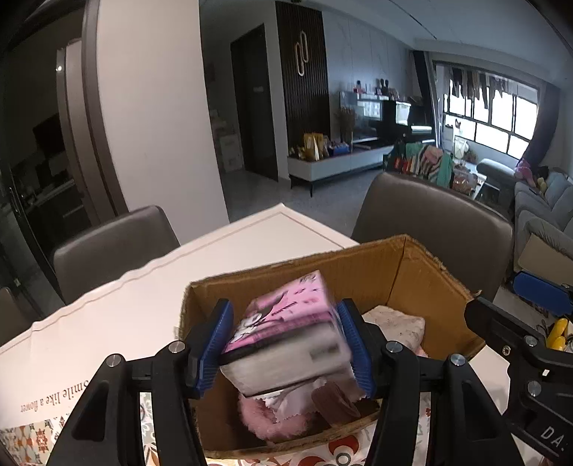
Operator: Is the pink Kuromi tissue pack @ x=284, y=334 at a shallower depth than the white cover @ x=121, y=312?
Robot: Yes.
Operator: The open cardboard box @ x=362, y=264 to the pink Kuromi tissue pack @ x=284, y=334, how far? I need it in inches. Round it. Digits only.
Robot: 7
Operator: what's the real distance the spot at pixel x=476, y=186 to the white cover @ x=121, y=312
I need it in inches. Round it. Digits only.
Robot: 98
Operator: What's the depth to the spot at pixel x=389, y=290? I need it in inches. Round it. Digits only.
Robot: 10
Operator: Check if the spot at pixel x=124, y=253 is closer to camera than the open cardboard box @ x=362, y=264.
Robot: No.
